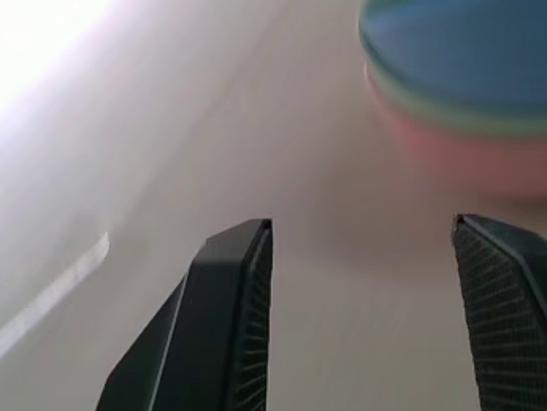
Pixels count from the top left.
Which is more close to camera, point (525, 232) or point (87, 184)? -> Point (525, 232)
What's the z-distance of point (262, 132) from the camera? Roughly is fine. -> 327 mm
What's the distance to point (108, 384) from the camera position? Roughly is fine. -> 67 mm
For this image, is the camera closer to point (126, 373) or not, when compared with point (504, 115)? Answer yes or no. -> Yes
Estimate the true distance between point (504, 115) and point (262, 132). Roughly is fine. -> 143 mm
